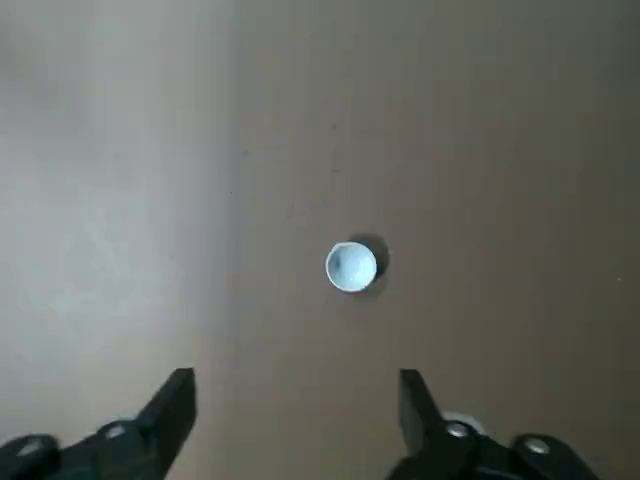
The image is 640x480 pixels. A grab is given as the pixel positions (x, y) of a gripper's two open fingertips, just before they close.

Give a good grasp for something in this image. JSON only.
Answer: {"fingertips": [[319, 265], [382, 262]]}

